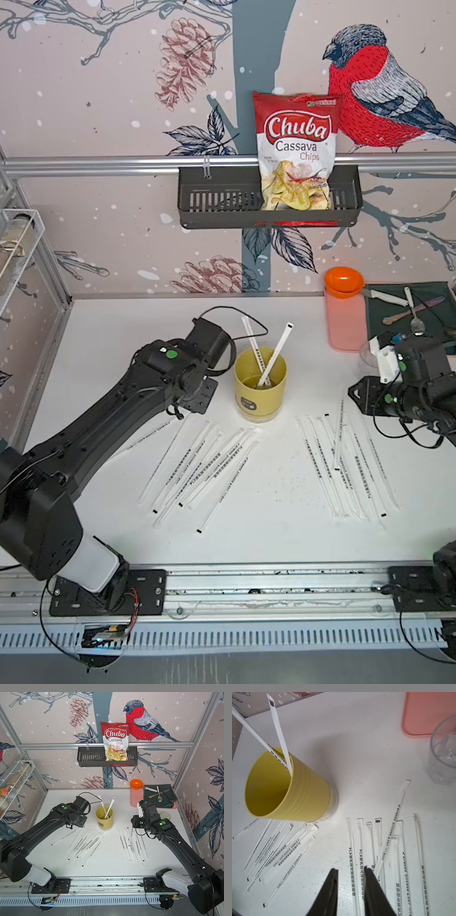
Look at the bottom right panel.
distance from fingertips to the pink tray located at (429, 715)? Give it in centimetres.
35.4 centimetres
